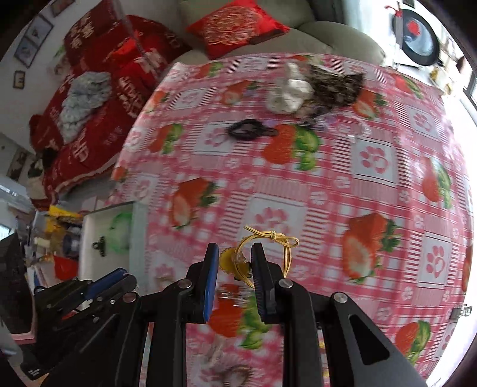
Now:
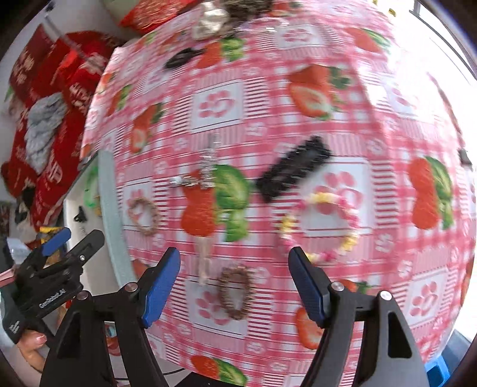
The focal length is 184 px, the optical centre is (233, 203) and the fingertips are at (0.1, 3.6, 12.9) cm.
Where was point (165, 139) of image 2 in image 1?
[210, 233]
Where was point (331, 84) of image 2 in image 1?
[381, 244]
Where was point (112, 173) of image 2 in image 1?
[145, 229]
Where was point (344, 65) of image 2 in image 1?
[402, 221]
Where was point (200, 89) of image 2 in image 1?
[260, 192]
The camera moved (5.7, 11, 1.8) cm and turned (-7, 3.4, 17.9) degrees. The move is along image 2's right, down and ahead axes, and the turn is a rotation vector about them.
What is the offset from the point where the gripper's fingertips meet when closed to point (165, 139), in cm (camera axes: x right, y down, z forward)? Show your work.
Match in image 1: (210, 233)
Lens distortion: too large to triangulate
Depth ≈ 22.9 cm
Right of the camera ≈ -9.4 cm
Down from the camera ≈ -8.8 cm
Offset = (right, down, depth) - fingertips = (-9.4, -8.8, 22.9) - (0.1, 3.6, 12.9) = (-9.5, -12.4, 10.0) cm
Between the fingers? no
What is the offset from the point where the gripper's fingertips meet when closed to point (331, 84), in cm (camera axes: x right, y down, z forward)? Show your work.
Match in image 1: (381, 244)
Lens distortion: too large to triangulate
Depth ≈ 15.5 cm
Right of the camera ≈ 11.1 cm
Down from the camera ≈ -13.6 cm
Offset = (right, down, depth) - fingertips = (11.1, -13.6, 15.5) - (0.1, 3.6, 12.9) = (11.0, -17.2, 2.6) cm
Between the fingers? no
